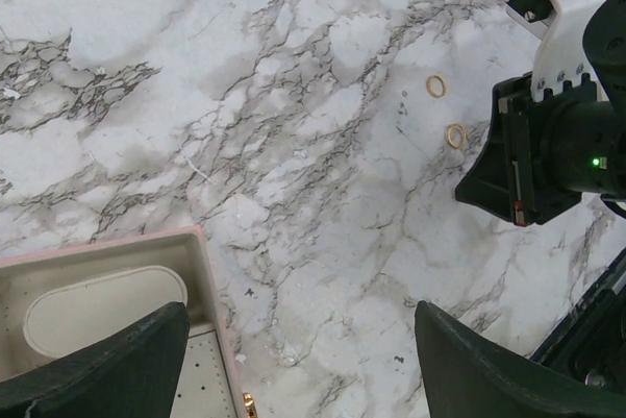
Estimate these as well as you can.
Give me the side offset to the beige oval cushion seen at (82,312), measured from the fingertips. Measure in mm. Should be 102 millimetres left.
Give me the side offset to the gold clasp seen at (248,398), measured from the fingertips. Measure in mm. Should be 33 millimetres left.
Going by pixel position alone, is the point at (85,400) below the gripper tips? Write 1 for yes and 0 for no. 1.
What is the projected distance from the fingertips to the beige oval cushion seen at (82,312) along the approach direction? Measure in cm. 3.1 centimetres forward.
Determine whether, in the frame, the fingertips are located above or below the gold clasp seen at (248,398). In the frame, the fingertips are above the gold clasp seen at (248,398).
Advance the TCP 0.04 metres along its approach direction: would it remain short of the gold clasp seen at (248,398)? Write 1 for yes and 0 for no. 0
